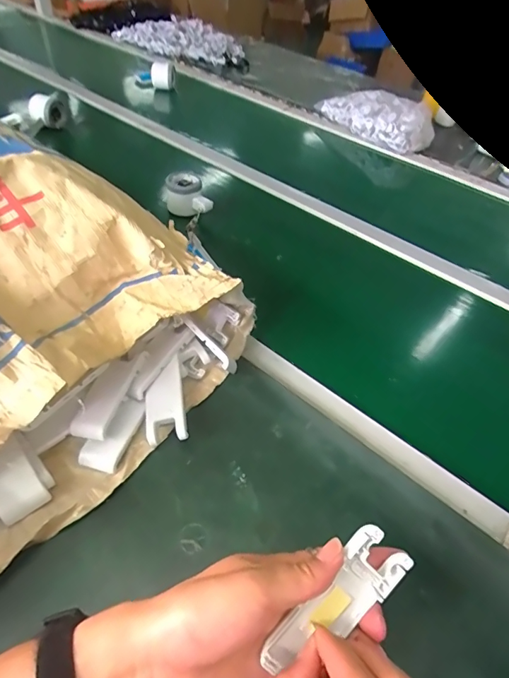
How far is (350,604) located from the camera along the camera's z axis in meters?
0.275

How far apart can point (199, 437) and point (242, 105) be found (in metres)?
1.322

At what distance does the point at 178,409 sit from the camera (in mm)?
429

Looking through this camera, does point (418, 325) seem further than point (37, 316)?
Yes

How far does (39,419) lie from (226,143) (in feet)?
4.497

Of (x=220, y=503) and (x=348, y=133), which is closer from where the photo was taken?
(x=220, y=503)

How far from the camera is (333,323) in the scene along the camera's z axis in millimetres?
659

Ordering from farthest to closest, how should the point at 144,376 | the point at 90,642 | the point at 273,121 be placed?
the point at 273,121
the point at 144,376
the point at 90,642

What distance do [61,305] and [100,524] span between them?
0.196 metres

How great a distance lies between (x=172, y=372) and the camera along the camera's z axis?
0.452 metres

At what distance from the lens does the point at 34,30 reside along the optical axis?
1773 mm

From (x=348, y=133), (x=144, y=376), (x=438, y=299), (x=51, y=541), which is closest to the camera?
(x=51, y=541)

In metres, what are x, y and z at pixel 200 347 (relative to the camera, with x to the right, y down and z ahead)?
(-0.061, 0.009, 0.490)

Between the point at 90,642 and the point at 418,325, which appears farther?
the point at 418,325

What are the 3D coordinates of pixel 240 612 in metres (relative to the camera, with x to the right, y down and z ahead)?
(-0.007, 0.145, 0.230)

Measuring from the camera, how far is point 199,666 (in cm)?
23.4

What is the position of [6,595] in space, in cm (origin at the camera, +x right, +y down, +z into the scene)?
(-19.4, 20.1, 34.1)

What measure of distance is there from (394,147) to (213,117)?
0.689 meters

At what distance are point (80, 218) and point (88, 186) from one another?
0.037 meters

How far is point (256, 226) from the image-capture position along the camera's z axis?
693 mm

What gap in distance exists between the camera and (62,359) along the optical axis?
1.172 feet

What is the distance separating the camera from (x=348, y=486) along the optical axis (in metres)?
0.406

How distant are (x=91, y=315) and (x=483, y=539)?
0.402 meters
